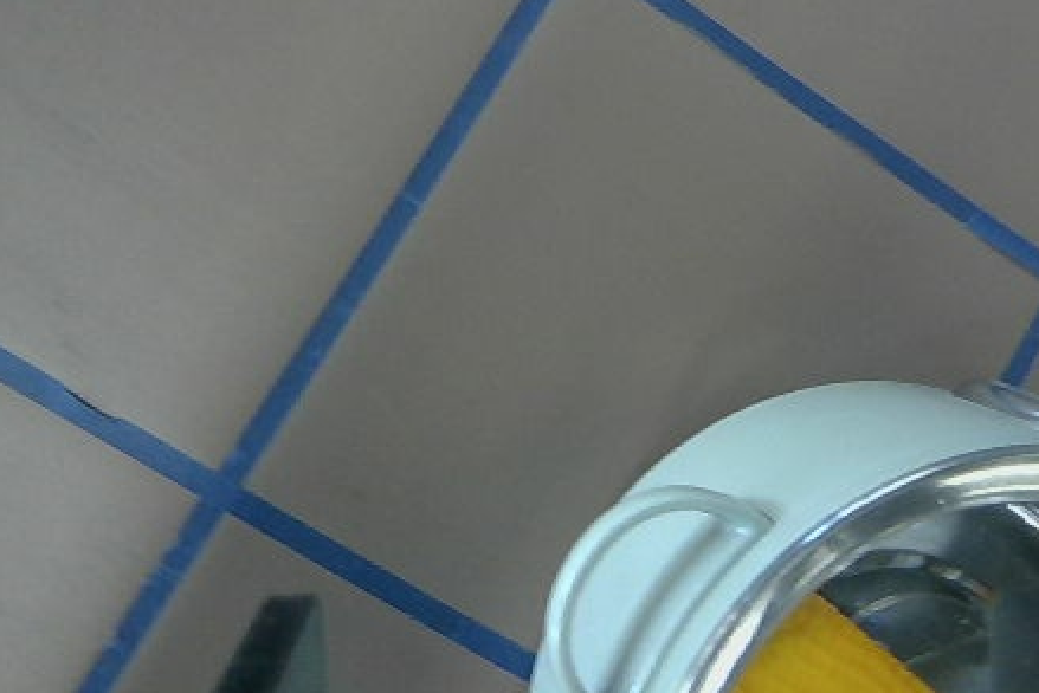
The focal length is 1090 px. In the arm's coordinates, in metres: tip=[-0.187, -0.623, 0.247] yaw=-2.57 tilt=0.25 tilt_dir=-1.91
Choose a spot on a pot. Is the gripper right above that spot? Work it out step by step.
Pot: pixel (905, 502)
Going straight down, the gripper lands at: (466, 414)
Offset right in the picture: about 0.101 m
Offset up in the picture: about -0.010 m
Picture right, in the arm's axes = (cos(yaw), sin(yaw)) = (cos(-2.57), sin(-2.57)) = (-0.841, -0.541)
Picture up, in the arm's axes = (-sin(yaw), cos(yaw)) = (0.541, -0.841)
Move = offset right * picture right + offset up * picture up = 0.101 * (-0.841, -0.541) + (-0.010) * (0.541, -0.841) = (-0.090, -0.046) m
Goal = tip + move = (-0.187, -0.623) + (-0.090, -0.046) = (-0.277, -0.669) m
Distance to move = sqrt((-0.090)^2 + (-0.046)^2) = 0.101 m
Lined up (within 0.02 m)? 0.101 >= 0.02, so no
